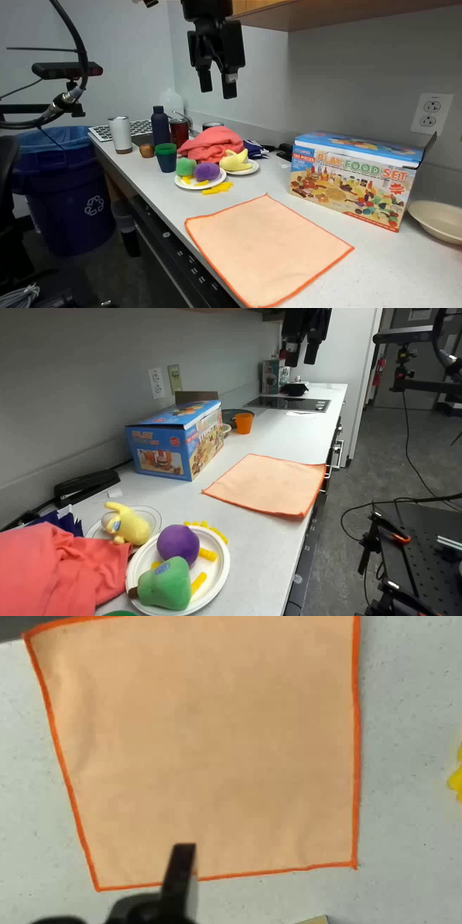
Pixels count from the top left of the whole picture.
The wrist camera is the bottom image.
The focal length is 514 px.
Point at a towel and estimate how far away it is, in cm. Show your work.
Pixel: (212, 742)
Opposite edges: (55, 752), (361, 723)
Apparent size = sqrt((361 - 55)^2 + (752 - 723)^2) = 307 px
Physical size: about 28.3 cm
Distance = focal length * physical size / apparent size = 514 * 28.3 / 307 = 47.4 cm
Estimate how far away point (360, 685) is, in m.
0.457
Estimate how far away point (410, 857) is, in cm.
53.7
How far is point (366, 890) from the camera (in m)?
0.556
